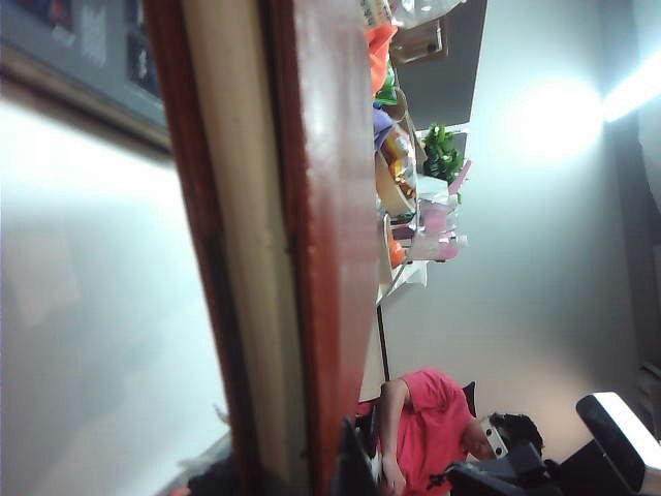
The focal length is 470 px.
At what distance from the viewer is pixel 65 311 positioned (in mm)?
245

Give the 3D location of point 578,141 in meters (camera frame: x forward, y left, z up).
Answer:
(4.514, -2.293, 1.038)

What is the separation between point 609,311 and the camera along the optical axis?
4.876m

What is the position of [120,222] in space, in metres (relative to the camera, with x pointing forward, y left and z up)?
(0.293, 0.136, 0.017)

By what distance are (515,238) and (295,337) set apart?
481.7 centimetres

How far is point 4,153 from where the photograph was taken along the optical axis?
0.714ft

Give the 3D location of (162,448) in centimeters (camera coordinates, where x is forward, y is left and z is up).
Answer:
(31.3, 11.7, -13.2)

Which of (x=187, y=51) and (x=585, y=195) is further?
(x=585, y=195)

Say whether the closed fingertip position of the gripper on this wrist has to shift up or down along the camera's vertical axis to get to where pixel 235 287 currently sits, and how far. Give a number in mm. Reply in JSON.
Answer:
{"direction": "up", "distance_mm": 33}

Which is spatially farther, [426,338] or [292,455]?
[426,338]

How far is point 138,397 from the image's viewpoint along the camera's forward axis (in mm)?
294

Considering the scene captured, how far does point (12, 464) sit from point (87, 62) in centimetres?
19.6

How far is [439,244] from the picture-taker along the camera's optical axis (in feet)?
5.127

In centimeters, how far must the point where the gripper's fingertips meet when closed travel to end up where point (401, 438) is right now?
198.2

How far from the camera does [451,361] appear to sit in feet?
15.471

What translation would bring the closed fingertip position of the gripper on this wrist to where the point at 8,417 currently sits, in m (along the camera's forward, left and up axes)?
(0.113, 0.138, -0.037)

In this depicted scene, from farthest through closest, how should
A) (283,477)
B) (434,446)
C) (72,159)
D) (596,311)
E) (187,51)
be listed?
(596,311) > (434,446) > (72,159) > (283,477) > (187,51)

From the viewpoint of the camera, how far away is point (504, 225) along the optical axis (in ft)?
14.846

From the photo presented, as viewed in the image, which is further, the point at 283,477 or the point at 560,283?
the point at 560,283

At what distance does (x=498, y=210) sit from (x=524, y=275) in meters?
0.716

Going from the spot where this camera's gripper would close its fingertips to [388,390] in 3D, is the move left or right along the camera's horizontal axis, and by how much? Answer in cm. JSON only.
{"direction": "right", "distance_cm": 21.8}

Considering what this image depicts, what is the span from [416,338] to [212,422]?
14.438 ft

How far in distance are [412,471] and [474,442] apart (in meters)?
0.340

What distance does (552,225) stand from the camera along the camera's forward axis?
4.600m

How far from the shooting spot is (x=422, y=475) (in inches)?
77.52

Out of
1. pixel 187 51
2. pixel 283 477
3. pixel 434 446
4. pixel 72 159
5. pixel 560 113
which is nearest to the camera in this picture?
pixel 187 51

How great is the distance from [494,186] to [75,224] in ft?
14.834
